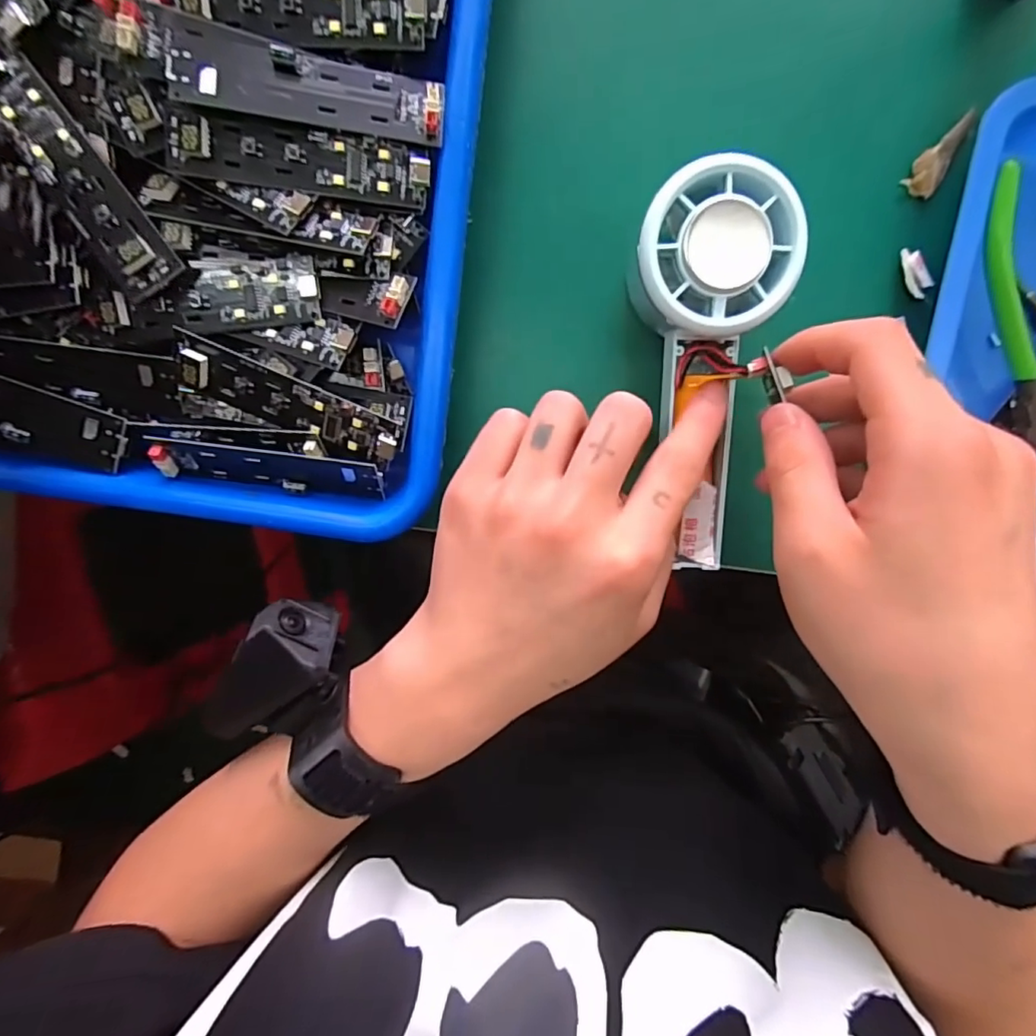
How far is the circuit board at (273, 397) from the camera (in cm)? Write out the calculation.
Endpoints: (179, 356), (397, 452)
Actual span ~ 9.4 cm
Apparent span = sqrt((397 - 179)**2 + (452 - 356)**2) = 238 px
Focal length ~ 560 px
Distance from the camera = focal length * actual span / apparent span = 560 * 9.4 / 238 = 22.1 cm
